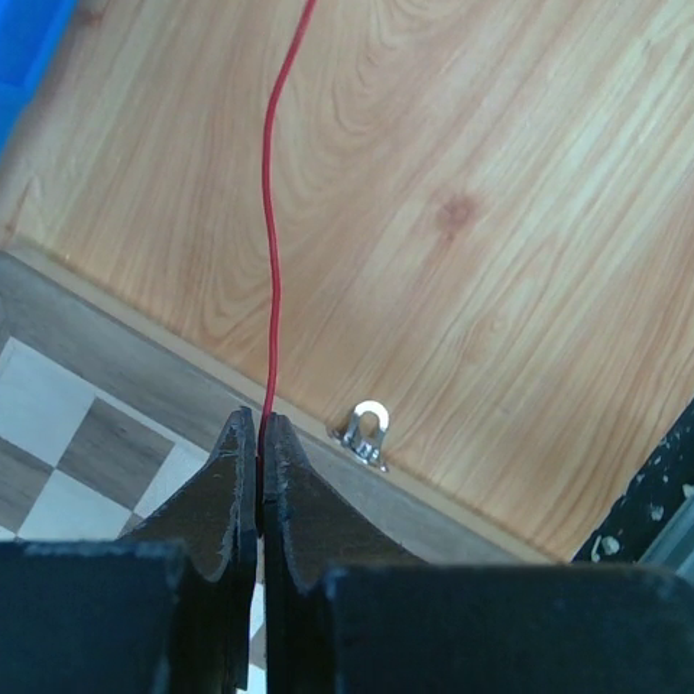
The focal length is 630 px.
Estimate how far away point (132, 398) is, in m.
0.209
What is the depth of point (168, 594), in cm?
3.2
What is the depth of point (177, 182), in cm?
22.0
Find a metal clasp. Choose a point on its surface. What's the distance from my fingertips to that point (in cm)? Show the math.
Where the fingertips would meet: pixel (261, 426), depth ≈ 14.9 cm
Metal clasp: pixel (365, 430), depth ≈ 23.7 cm
Ahead = object depth − fingertip depth = 23.7 − 14.9 = 8.8 cm
Right of the fingertips ≈ 3.8 cm
Down from the fingertips ≈ 1.2 cm
Distance = √(ahead² + right² + down²) = √(8.8² + 3.8² + 1.2²) = 9.7 cm
